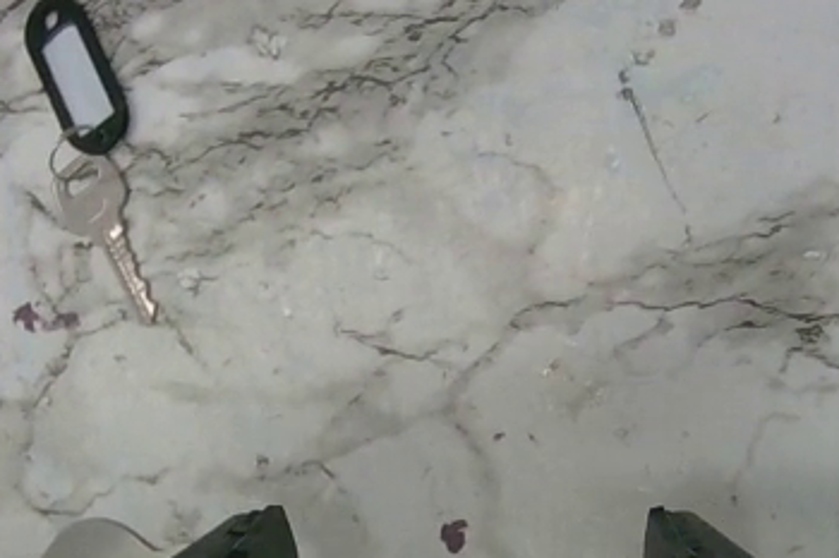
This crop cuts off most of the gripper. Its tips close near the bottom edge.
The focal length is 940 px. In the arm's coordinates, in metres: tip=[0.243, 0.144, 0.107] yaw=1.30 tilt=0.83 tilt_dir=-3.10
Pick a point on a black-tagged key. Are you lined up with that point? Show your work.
Black-tagged key: pixel (101, 226)
Where the gripper would land if it went straight down: (599, 458)
Gap right in the image ≈ -0.147 m
Gap up in the image ≈ 0.066 m
Image right, in the arm's axes = (cos(yaw), sin(yaw)) = (cos(1.30), sin(1.30)) = (0.267, 0.964)
Image up, in the arm's axes = (-sin(yaw), cos(yaw)) = (-0.964, 0.267)
Move = gap right × image right + gap up × image up = -0.147 × (0.267, 0.964) + 0.066 × (-0.964, 0.267) = (-0.103, -0.124) m
Goal = tip + move = (0.243, 0.144) + (-0.103, -0.124) = (0.140, 0.020) m
Length of the move = √((-0.103)² + (-0.124)²) = 0.161 m
Lined up (within 0.02 m)? 0.161 ≥ 0.02, so no
